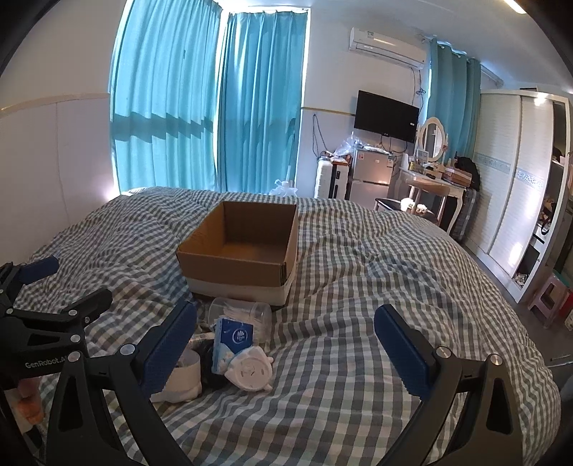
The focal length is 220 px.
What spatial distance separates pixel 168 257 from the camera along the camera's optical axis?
0.451m

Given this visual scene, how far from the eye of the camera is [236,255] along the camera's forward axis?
505 millimetres

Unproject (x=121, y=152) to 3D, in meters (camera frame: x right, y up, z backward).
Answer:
(-0.932, 0.500, -0.909)

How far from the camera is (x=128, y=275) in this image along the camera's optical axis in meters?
0.322

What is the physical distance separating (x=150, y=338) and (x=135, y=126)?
1.435 m

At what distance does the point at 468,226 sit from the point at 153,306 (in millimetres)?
2996

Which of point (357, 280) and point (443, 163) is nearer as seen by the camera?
point (357, 280)

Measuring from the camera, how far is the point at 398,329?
8.1 centimetres

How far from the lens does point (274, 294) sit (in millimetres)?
338

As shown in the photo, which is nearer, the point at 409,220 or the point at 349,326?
the point at 349,326

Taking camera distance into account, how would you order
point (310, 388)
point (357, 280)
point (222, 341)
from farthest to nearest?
point (357, 280)
point (222, 341)
point (310, 388)

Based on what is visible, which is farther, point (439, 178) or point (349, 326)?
point (439, 178)

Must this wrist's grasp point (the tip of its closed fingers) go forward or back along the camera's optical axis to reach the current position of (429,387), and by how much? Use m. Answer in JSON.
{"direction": "back", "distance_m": 0.078}

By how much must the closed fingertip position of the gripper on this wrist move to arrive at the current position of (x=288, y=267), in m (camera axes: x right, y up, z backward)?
(0.002, -0.004, -0.209)

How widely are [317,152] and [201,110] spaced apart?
1289 millimetres

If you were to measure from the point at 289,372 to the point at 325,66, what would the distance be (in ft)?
8.420

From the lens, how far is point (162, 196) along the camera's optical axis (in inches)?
26.47

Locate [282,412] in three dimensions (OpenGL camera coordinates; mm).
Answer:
(-4, -149, -149)

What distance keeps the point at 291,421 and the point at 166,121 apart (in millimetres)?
1727

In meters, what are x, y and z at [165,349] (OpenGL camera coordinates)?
(-0.046, -0.041, -0.068)

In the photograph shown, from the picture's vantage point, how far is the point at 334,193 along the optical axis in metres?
2.017

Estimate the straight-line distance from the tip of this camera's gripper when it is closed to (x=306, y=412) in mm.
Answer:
109

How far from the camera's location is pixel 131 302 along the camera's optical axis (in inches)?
10.82

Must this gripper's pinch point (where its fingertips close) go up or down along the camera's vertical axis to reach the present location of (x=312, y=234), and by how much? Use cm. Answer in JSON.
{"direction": "up", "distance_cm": 5.4}

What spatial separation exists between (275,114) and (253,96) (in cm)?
33.1

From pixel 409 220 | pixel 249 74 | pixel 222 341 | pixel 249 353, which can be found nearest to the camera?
pixel 249 353

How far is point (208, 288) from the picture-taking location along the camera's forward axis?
0.356m
